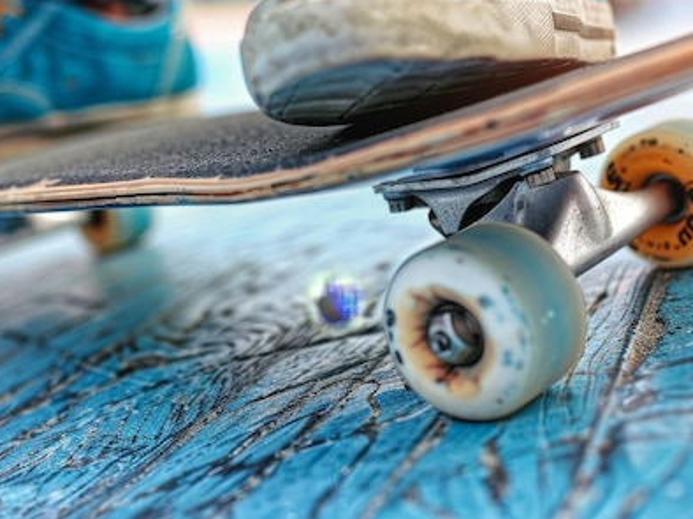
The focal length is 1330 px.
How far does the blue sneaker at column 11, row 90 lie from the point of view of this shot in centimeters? That's 77.4 centimeters.
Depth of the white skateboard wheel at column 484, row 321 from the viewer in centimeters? Somewhere near 39.7 centimeters.
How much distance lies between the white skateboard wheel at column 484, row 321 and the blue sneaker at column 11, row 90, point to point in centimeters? My estimate is 44.1 centimeters.
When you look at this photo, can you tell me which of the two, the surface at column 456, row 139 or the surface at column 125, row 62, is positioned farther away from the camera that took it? The surface at column 125, row 62 is farther.
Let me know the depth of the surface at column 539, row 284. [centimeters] Roughly 40.2 centimeters.
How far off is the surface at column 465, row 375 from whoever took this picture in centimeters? 40.6 centimeters.
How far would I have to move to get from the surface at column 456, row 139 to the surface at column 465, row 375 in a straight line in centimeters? Roughly 7.4 centimeters.
